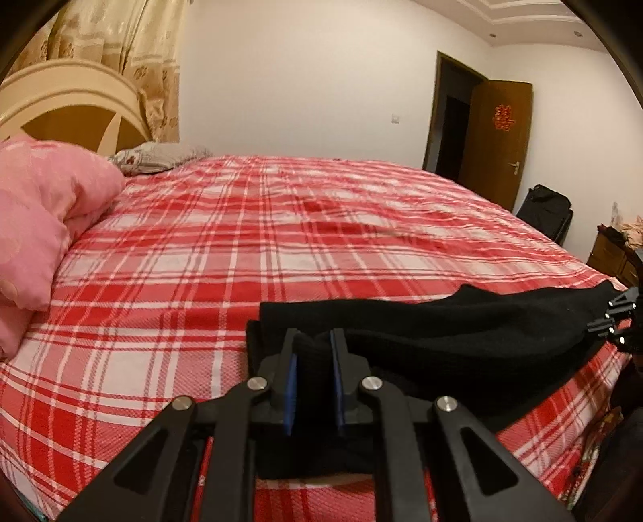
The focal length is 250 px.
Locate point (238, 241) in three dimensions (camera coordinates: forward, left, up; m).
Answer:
(0.331, 0.105, 0.045)

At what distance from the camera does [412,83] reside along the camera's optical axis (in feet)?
5.899

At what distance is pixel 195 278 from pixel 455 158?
462.5 cm

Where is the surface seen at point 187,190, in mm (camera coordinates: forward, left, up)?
(526, 312, 206)

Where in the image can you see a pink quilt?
[44, 209]

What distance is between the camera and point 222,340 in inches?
7.40

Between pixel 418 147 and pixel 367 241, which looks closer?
pixel 367 241

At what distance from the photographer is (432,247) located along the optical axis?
397 mm

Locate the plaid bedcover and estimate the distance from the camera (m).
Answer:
[241,249], 0.313 m

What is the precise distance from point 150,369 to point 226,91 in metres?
2.139

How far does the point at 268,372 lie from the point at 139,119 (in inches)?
55.47

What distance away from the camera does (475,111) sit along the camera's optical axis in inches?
81.52

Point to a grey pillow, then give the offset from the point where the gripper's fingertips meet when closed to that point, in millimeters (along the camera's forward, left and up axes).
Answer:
[161, 159], offset (649, 619, 501)

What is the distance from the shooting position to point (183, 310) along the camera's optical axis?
206 millimetres

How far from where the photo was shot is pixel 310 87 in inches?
66.40

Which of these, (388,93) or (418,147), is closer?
(388,93)

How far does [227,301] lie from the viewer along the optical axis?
0.739 ft

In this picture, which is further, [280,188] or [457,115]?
[457,115]

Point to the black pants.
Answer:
[462,341]

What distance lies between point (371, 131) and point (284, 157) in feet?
4.276

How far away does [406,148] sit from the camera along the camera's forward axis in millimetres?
2226
